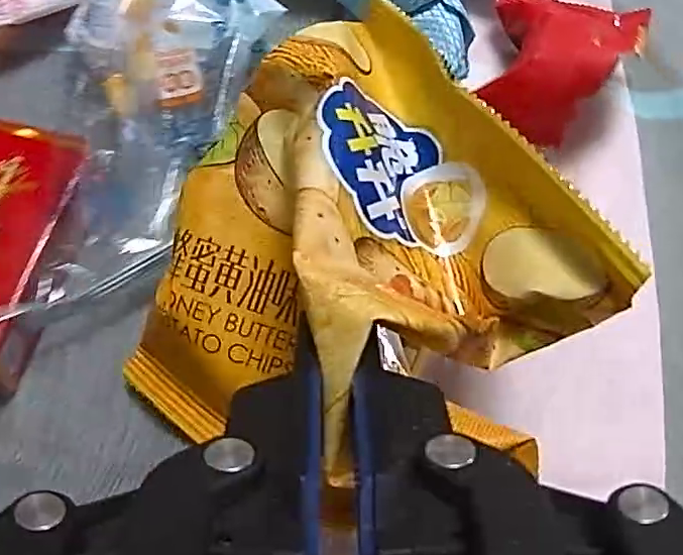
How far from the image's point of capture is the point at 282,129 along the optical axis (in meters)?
0.133

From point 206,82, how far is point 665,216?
18.2 cm

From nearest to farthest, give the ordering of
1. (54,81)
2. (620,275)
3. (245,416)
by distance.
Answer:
(245,416), (620,275), (54,81)

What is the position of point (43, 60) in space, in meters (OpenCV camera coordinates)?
(-0.135, -0.094, 0.245)

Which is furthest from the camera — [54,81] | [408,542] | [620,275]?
[54,81]

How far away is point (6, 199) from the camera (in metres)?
0.189

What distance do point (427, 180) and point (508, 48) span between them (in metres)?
0.160

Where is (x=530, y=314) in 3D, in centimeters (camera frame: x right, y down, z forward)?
(3.8, 0.8, 12.2)

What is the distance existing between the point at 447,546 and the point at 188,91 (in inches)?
7.05

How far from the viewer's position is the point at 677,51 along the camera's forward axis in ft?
0.849

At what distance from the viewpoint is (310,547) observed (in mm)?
71

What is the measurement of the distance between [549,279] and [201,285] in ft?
0.242

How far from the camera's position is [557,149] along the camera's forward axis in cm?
23.0

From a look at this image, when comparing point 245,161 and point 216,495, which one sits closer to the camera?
point 216,495

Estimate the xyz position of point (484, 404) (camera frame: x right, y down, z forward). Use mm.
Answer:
(44, 40, 189)

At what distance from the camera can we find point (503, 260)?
0.398 feet

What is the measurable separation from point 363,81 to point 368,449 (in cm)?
8.0

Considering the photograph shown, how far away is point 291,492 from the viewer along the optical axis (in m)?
0.079

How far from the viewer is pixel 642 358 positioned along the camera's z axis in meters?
0.195

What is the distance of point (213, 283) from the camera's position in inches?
5.28

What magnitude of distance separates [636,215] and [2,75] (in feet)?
0.907

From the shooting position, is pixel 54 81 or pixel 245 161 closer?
pixel 245 161

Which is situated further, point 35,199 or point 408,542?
point 35,199
